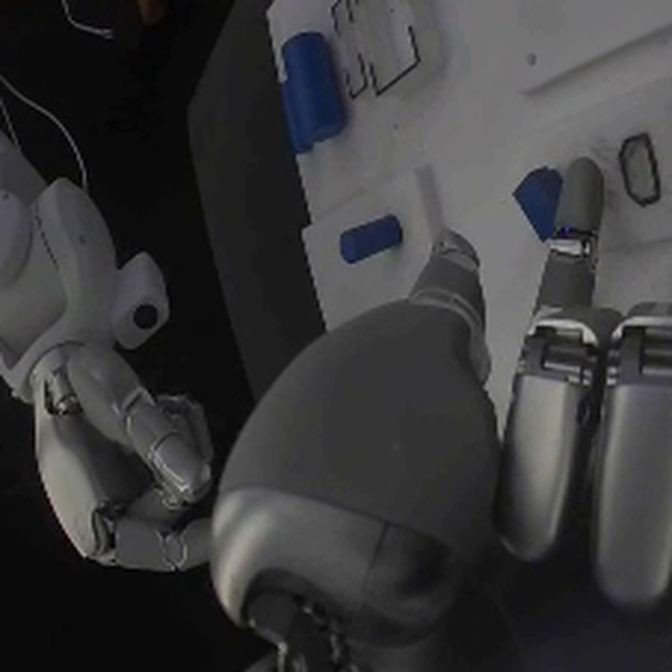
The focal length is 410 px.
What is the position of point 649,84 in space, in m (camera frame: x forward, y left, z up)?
(0.097, -0.104, 0.070)

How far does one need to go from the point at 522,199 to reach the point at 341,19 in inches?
6.06

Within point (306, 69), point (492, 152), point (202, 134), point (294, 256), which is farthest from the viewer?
point (202, 134)

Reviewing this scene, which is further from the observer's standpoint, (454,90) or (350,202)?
(350,202)

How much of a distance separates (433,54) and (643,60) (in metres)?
0.101

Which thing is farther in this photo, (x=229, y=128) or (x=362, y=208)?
(x=229, y=128)

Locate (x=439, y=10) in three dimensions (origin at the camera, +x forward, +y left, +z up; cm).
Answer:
(17.1, -4.4, 13.0)

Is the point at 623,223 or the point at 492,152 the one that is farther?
the point at 492,152

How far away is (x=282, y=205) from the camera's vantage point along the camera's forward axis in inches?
14.65

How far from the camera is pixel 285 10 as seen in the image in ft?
0.924

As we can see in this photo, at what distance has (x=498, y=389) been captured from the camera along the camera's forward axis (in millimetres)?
213

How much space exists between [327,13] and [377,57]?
0.252ft

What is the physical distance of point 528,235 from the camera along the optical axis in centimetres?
16.9

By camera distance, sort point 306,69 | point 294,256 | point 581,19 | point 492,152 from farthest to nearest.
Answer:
point 294,256, point 306,69, point 492,152, point 581,19

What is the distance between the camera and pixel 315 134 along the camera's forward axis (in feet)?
0.830

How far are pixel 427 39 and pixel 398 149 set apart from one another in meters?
0.061

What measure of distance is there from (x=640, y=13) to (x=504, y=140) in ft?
0.260

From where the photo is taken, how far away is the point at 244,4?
352mm

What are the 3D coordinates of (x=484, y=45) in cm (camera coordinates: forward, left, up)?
(15.7, -6.3, 10.8)

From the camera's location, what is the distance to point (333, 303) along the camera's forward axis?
315mm

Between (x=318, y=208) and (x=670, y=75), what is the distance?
0.851 ft

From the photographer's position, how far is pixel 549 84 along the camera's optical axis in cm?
13.6

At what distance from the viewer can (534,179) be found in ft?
0.432
